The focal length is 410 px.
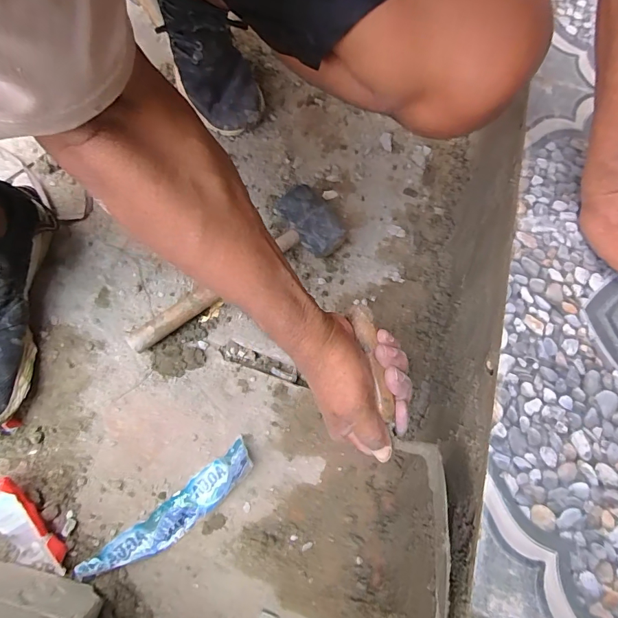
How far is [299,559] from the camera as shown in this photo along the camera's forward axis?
44.1cm

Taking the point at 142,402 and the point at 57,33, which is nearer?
the point at 57,33

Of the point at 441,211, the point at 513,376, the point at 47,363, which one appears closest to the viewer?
the point at 513,376

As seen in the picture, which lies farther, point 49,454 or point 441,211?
point 441,211

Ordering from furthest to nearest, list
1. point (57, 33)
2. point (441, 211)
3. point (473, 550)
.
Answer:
point (441, 211), point (473, 550), point (57, 33)

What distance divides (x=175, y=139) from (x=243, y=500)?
0.378m

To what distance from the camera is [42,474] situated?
0.432 meters

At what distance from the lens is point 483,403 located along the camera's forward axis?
0.339 meters

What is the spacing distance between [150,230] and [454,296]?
0.383 m

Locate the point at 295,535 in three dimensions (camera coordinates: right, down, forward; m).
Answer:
(-0.015, 0.249, 0.446)

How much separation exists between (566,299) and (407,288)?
8.60 inches

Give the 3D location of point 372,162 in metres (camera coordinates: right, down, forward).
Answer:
(0.096, -0.221, 0.610)

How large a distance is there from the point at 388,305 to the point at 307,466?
226mm

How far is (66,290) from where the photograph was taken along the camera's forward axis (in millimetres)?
495

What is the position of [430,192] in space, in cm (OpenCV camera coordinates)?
(18.0, -17.3, 60.2)

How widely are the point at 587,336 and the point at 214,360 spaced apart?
15.29 inches

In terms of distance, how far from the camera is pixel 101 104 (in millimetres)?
238

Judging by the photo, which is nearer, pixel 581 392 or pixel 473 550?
pixel 473 550

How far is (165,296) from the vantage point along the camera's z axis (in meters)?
0.515

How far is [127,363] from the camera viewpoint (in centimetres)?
48.6

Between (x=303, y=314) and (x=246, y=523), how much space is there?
0.268 meters

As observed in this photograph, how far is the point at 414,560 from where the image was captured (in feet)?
1.286

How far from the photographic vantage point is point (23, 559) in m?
0.414
